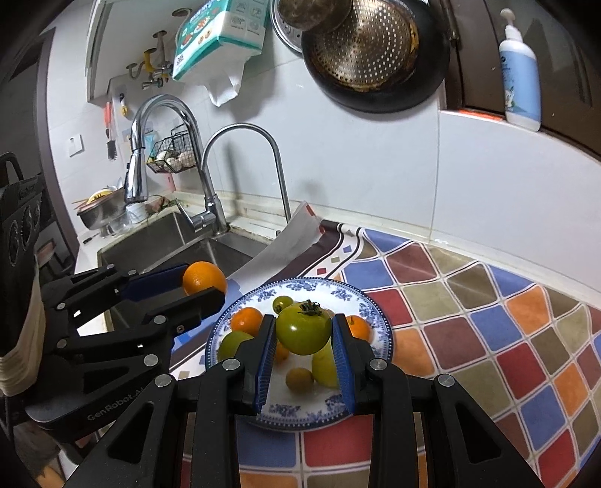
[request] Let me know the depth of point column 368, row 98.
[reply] 25.3 centimetres
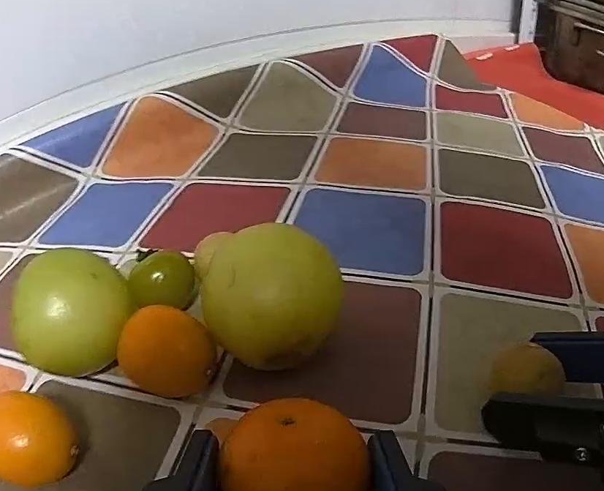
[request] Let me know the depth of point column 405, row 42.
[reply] 42.2 centimetres
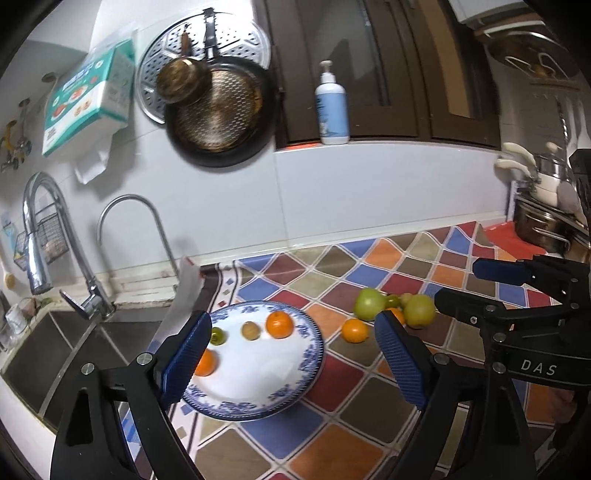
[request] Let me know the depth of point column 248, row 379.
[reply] 24.9 centimetres
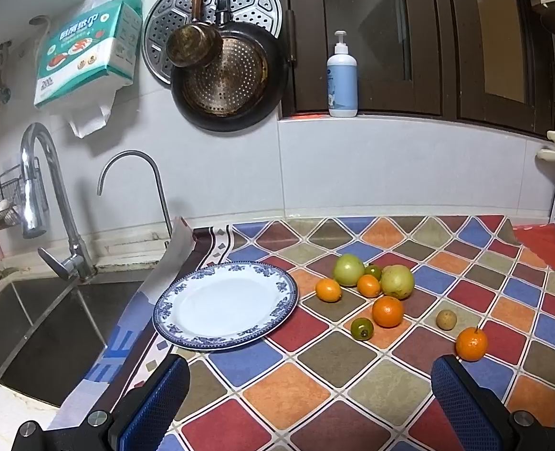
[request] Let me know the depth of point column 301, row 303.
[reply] 40.4 centimetres
